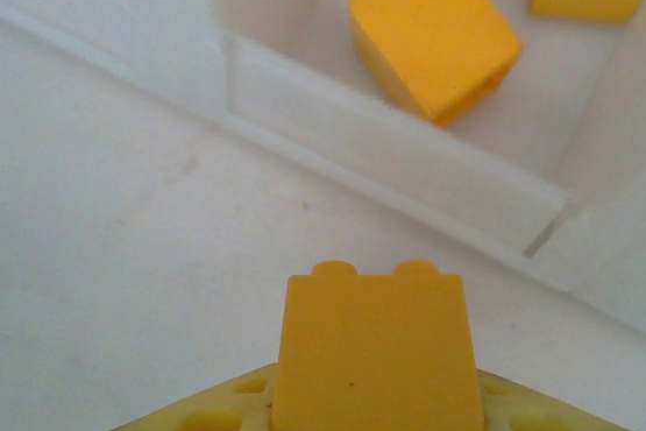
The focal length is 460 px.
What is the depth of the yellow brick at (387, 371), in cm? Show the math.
Real span ≈ 3.0 cm
Opposite edges: (278, 371), (475, 371)
Span in the image = 475 − 278 = 197 px
Distance = focal length × real span / span in the image = 460 × 3.0 / 197 = 7.0 cm
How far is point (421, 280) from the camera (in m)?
0.08
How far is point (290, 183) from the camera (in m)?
0.16
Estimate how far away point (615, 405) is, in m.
0.15
